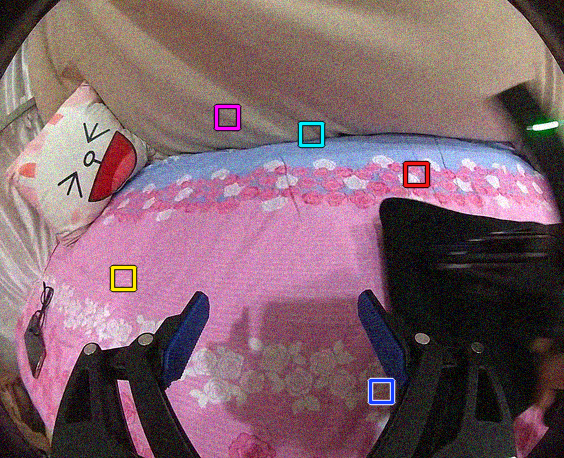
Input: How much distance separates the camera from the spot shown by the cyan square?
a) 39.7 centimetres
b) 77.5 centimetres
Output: a
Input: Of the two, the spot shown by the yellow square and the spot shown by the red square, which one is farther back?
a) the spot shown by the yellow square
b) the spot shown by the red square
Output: b
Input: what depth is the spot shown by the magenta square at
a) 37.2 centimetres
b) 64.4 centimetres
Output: a
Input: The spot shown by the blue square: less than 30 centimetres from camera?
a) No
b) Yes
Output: b
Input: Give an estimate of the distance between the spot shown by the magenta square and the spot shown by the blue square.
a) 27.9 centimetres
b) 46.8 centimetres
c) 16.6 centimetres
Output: b
